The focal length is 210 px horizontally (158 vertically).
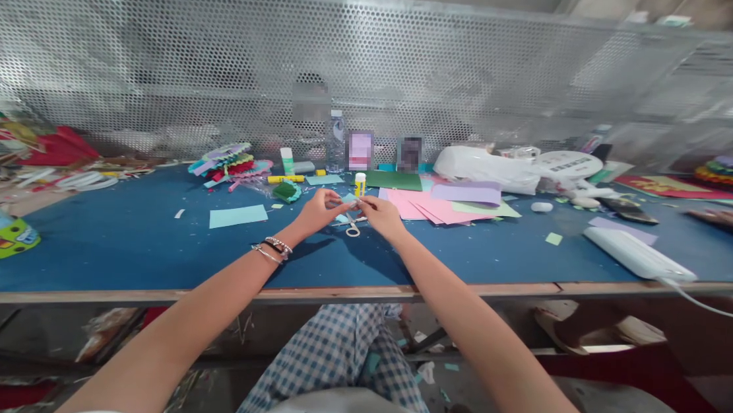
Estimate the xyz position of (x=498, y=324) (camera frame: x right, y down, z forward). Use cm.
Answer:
(14.6, 17.5, 23.3)

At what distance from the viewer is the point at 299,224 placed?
1.061 ft

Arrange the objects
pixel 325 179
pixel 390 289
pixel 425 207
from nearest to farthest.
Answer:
pixel 390 289, pixel 425 207, pixel 325 179

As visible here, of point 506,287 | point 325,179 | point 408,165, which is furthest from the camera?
point 408,165

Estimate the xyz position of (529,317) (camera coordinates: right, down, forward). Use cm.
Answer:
(87.4, 79.5, 114.5)

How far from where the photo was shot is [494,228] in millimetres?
475

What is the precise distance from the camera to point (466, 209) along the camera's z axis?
52.2 centimetres

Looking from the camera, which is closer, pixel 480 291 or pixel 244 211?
pixel 480 291

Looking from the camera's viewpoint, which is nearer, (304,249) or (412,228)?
(304,249)

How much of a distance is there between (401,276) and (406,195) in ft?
1.058

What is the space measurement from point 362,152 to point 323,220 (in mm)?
473

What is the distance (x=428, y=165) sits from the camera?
78.7 cm

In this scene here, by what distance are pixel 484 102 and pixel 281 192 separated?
692 mm

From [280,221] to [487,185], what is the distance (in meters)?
0.580

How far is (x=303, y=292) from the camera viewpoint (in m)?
0.278

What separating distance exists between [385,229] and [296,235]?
5.57 inches

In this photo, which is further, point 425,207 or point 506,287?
point 425,207

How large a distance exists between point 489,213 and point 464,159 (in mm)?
225

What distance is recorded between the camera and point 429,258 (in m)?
0.303

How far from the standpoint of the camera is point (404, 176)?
2.325 feet

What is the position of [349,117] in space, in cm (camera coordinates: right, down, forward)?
(-5.5, -35.6, 64.4)

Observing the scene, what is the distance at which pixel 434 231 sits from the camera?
0.445 m

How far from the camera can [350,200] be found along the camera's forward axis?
38.2 centimetres
